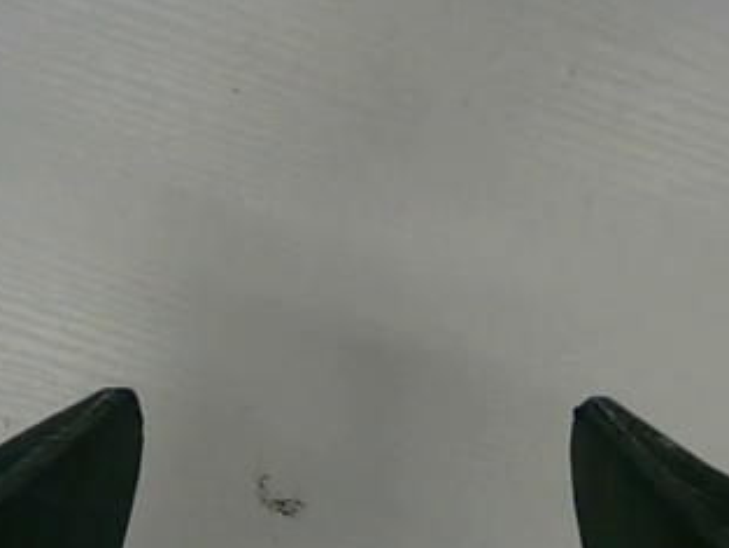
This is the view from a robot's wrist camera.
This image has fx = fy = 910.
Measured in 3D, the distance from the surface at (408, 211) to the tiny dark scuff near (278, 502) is 9.6 centimetres.
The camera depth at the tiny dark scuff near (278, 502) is 27.3 centimetres.
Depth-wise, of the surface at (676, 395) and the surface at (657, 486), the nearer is the surface at (657, 486).
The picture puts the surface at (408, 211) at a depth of 25.5 centimetres.
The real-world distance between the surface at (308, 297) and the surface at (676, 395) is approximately 11.9 centimetres.
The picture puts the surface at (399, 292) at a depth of 26.1 centimetres.
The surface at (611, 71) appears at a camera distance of 25.2 centimetres.
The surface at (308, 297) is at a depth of 25.8 centimetres.
